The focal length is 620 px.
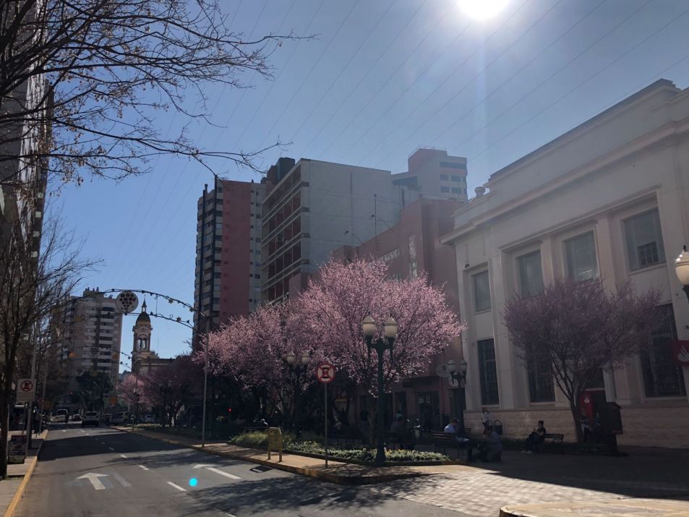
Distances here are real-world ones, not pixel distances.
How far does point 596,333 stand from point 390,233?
2362 cm

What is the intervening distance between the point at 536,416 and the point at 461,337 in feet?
24.6

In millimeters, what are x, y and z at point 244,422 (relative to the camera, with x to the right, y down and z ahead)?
(-7214, 11863, 44520)

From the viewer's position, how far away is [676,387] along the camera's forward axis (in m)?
23.3

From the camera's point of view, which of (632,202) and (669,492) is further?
(632,202)

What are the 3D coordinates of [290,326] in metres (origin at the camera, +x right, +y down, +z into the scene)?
(-3.30, 4.18, 37.96)

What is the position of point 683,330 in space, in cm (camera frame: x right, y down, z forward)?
(1235, 263, 2260)

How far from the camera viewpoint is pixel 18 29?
26.1ft

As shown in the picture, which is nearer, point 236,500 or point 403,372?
point 236,500

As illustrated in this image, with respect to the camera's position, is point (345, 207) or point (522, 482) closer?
point (522, 482)

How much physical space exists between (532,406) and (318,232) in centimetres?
3586

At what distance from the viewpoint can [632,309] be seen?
2284 cm

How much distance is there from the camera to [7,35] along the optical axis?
744cm

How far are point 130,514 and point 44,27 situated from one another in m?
8.64

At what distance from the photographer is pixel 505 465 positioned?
18938 mm

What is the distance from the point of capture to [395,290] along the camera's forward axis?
26848 mm

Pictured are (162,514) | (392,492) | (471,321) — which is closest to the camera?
(162,514)

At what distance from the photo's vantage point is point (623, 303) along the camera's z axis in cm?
2321

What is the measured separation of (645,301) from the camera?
23124mm

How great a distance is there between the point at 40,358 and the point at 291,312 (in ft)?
50.8

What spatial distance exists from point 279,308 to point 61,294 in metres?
19.9

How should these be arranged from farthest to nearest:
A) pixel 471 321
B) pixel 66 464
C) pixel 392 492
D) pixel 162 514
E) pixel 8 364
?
pixel 471 321
pixel 66 464
pixel 8 364
pixel 392 492
pixel 162 514

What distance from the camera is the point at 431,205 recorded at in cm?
4088
